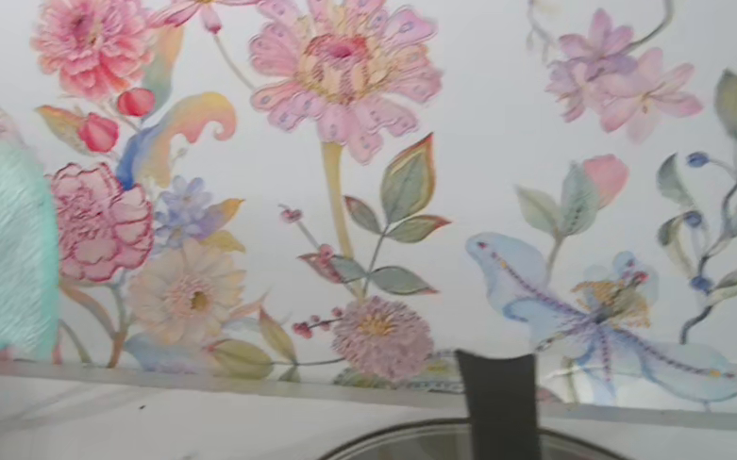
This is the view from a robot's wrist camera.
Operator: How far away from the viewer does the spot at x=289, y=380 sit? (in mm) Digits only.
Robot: 669
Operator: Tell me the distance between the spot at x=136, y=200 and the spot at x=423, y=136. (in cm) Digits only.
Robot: 27.1
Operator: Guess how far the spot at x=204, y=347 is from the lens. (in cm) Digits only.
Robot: 66.0
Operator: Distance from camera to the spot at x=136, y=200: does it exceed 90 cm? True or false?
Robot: false
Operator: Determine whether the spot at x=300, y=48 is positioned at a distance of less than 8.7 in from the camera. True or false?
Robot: false
